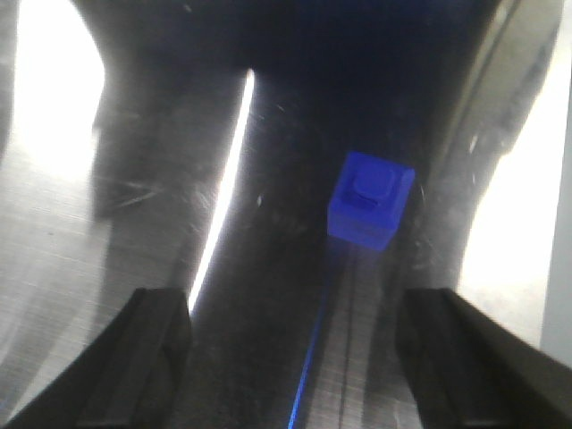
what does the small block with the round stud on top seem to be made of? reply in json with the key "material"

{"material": "plastic"}

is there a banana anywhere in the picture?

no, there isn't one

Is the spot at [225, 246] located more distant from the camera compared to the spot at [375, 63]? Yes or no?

no

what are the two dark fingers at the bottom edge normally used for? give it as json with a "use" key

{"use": "gripping and picking up objects"}

